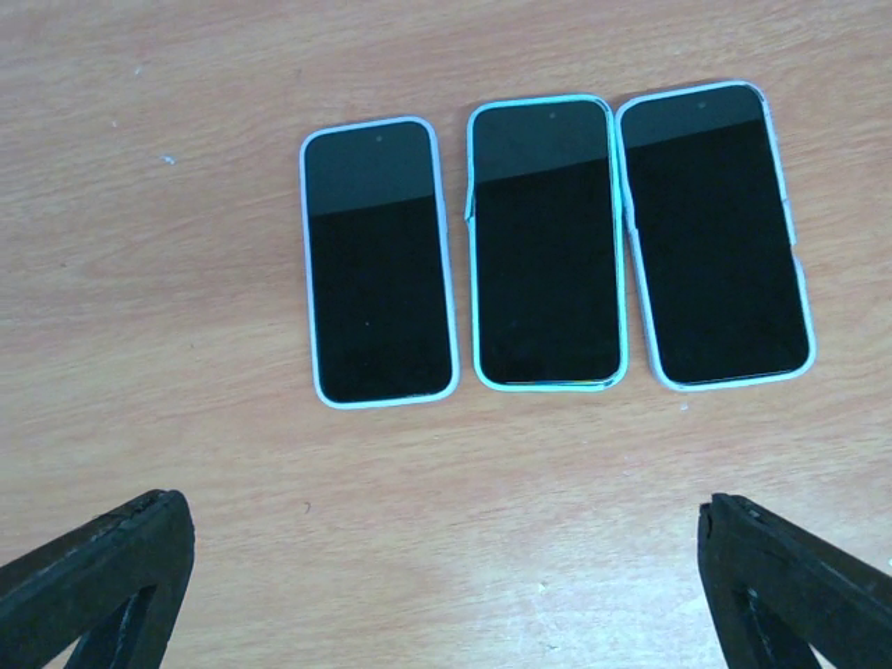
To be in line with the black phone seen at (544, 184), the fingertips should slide 5 centimeters right.
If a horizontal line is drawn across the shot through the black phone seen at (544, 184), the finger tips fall below it.
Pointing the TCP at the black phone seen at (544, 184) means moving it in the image up.
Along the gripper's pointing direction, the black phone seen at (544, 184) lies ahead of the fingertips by 21 centimeters.
